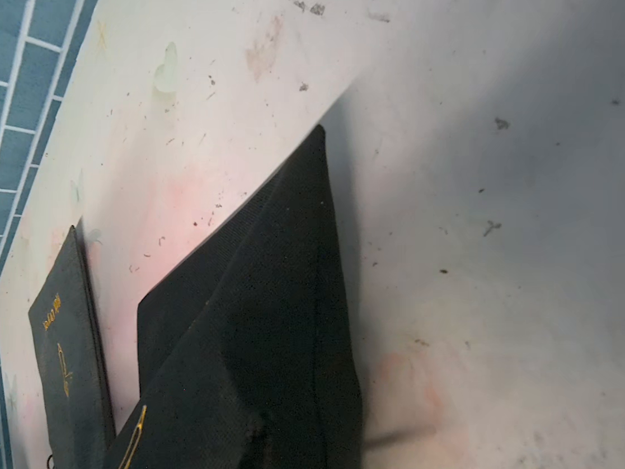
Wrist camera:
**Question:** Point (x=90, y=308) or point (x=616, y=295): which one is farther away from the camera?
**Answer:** Point (x=90, y=308)

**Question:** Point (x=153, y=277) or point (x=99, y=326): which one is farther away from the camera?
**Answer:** Point (x=99, y=326)

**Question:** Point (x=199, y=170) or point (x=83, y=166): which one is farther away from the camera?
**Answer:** Point (x=83, y=166)

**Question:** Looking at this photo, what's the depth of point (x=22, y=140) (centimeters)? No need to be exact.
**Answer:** ~45 cm

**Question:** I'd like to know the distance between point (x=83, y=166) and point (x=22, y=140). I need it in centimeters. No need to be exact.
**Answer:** ~17 cm

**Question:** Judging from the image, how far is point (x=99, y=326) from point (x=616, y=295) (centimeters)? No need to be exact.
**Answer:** ~37 cm

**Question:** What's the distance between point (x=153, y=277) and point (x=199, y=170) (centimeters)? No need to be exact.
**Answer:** ~9 cm

